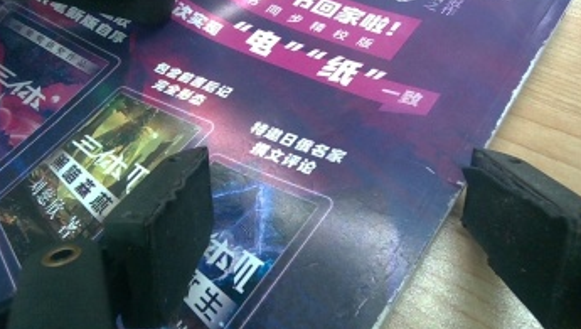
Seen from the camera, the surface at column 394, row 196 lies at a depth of 9.9 centimeters.
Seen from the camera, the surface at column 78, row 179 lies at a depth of 11.6 centimeters.
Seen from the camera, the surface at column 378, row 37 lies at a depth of 12.9 centimeters.
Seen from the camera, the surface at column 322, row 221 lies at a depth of 9.9 centimeters.
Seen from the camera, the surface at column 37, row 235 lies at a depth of 10.9 centimeters.
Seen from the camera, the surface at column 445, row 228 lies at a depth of 10.2 centimeters.
